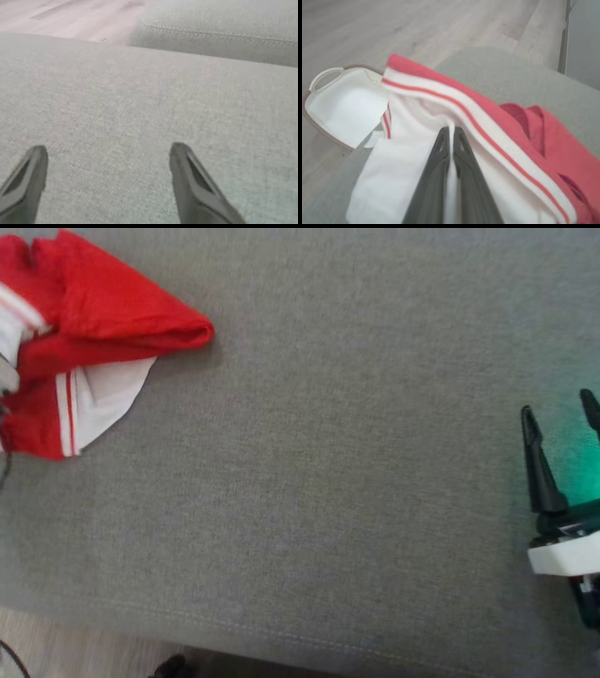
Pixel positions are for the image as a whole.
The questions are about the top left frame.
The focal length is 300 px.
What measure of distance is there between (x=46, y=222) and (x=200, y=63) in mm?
211

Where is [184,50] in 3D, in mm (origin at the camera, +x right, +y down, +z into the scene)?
(56, -99, 516)

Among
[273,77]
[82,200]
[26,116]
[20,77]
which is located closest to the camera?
[82,200]

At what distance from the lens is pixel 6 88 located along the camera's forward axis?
0.223m

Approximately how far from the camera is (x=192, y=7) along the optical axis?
0.556 metres

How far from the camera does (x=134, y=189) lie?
0.462 feet

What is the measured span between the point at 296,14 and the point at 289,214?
455mm

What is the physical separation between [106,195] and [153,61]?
0.177 meters

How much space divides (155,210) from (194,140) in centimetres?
5.6

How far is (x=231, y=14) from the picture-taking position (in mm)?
527

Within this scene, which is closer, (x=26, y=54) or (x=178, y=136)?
(x=178, y=136)

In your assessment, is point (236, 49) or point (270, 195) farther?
point (236, 49)

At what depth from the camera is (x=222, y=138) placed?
0.177 m

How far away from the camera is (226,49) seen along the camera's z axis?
19.77 inches

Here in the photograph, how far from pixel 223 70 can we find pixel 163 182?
0.158 metres

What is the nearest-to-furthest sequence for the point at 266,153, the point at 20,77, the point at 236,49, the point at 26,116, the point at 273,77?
1. the point at 266,153
2. the point at 26,116
3. the point at 20,77
4. the point at 273,77
5. the point at 236,49

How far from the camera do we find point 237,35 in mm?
498

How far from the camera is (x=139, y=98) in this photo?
21.4 cm

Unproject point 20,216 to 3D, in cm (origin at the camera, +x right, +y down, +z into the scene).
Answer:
(-3.3, 2.7, 7.4)

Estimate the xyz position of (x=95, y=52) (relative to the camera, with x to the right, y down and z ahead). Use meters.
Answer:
(-0.054, -0.060, 0.307)

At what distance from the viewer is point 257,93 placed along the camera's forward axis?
23.2 cm

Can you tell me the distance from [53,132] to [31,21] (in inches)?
68.57

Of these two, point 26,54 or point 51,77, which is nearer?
point 51,77
